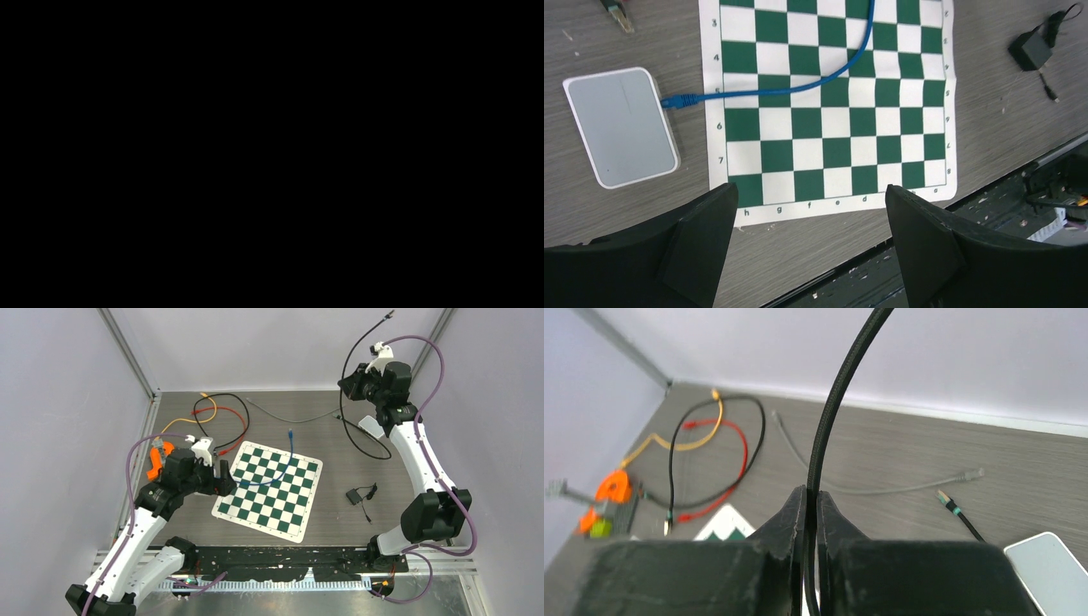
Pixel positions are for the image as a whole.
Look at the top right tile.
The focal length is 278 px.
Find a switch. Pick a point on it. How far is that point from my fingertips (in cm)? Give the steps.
Where the fingertips would meet: pixel (810, 189), depth: about 14.9 cm
Switch: pixel (621, 128), depth: about 25.3 cm
Forward = object depth - fingertip depth = 25.3 - 14.9 = 10.4 cm
Right of the fingertips: about -17.6 cm
Down from the fingertips: about -4.2 cm
Straight-line distance = sqrt(forward^2 + right^2 + down^2) = sqrt(10.4^2 + (-17.6)^2 + (-4.2)^2) = 20.9 cm
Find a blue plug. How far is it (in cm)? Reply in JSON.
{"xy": [679, 101], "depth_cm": 27.4}
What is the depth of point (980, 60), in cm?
41.3
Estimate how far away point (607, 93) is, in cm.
25.0
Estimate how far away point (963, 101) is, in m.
0.40
